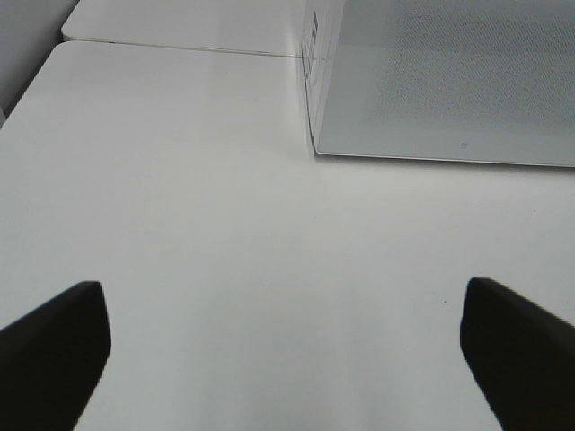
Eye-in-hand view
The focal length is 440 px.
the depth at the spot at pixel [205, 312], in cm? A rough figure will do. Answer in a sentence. Looking through the camera, the spot at pixel [205, 312] is about 37 cm away.
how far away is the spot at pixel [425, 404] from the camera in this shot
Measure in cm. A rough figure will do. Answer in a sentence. The z-distance from the camera to the spot at pixel [425, 404] is 34 cm.
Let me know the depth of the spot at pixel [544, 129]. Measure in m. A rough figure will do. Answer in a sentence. The spot at pixel [544, 129] has a depth from the camera of 0.48 m.
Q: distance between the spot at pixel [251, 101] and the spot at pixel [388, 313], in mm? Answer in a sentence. Measured point to point, the spot at pixel [251, 101] and the spot at pixel [388, 313] are 333 mm apart.
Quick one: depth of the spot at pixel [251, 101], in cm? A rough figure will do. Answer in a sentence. Looking through the camera, the spot at pixel [251, 101] is about 59 cm away.
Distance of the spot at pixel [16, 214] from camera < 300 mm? Nope.
